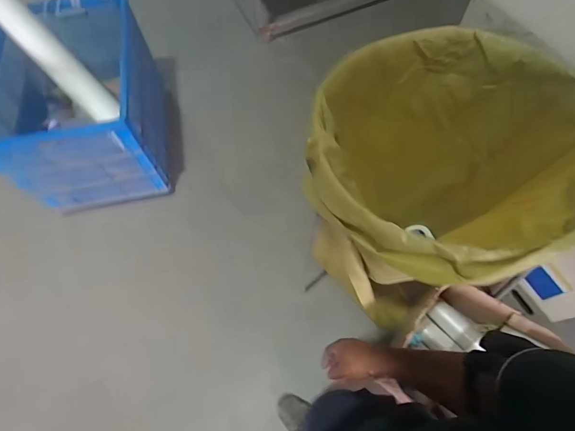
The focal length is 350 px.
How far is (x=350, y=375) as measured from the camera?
602 millimetres

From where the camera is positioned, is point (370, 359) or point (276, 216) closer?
point (370, 359)

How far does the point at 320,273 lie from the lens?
1.484 m

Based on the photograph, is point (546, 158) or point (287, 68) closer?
point (546, 158)

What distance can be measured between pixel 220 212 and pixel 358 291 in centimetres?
96.2

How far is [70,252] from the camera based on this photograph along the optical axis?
66.21 inches

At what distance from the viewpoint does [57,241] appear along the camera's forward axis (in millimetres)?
1722

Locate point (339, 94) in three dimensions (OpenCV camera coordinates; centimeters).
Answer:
(12.7, -29.7, 85.0)

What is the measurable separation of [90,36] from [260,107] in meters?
0.928

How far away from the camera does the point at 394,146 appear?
1.289 m

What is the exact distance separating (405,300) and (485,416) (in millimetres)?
1157

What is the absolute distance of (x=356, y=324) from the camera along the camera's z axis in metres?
1.430

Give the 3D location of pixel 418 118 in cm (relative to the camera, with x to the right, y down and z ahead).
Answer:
(41.4, -30.9, 110.9)

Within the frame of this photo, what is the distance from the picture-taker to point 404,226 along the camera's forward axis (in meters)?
1.560

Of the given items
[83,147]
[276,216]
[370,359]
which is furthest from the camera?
[276,216]

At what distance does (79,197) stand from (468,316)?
5.870 feet

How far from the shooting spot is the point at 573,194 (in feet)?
2.233

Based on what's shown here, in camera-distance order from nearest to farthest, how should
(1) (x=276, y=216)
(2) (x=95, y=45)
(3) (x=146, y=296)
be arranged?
1. (3) (x=146, y=296)
2. (2) (x=95, y=45)
3. (1) (x=276, y=216)

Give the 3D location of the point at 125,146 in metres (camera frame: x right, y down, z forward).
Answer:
(-0.648, -0.277, 1.393)

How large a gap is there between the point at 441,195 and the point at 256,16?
141.7 centimetres

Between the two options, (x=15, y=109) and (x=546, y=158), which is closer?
(x=546, y=158)

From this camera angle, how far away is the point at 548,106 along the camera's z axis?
753 millimetres

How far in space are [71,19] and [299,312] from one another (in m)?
1.725
